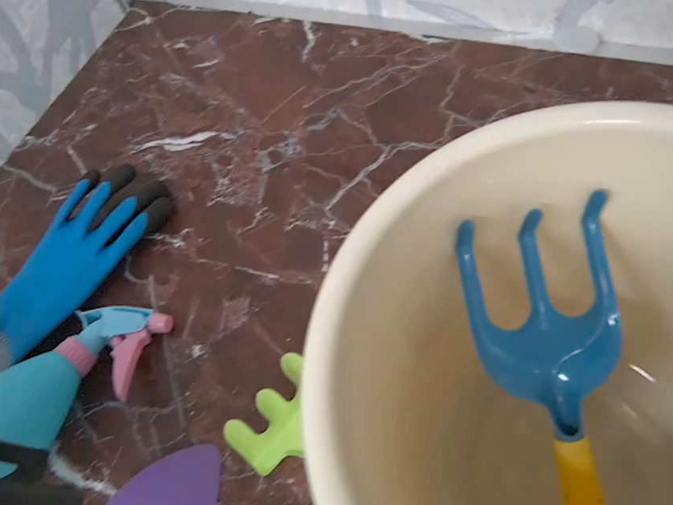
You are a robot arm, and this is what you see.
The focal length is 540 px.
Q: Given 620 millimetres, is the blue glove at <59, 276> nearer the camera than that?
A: Yes.
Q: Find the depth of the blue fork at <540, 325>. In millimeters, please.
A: 266 millimetres.
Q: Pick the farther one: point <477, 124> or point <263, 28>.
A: Point <263, 28>.
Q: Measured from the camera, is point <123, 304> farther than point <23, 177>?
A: No.
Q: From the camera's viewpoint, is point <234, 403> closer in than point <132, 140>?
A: Yes.
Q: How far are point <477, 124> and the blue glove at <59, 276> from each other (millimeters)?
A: 393 millimetres.
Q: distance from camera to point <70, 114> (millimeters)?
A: 636 millimetres.
